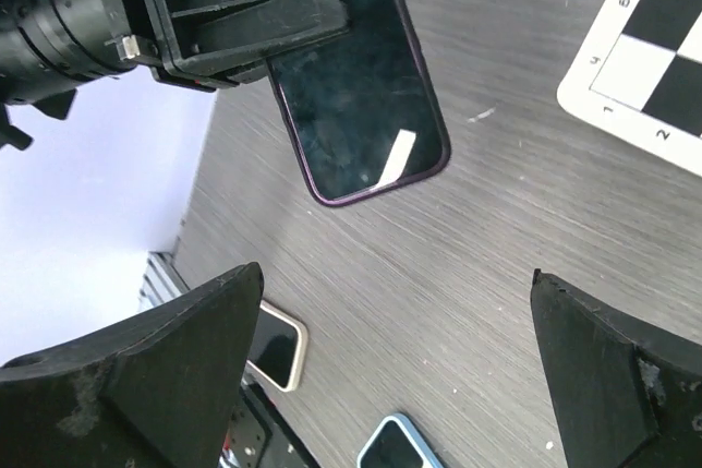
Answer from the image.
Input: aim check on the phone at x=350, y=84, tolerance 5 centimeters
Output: yes
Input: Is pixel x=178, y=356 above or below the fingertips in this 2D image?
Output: below
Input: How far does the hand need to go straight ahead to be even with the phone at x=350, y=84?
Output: 11.4 centimeters
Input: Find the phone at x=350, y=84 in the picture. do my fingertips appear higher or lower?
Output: lower
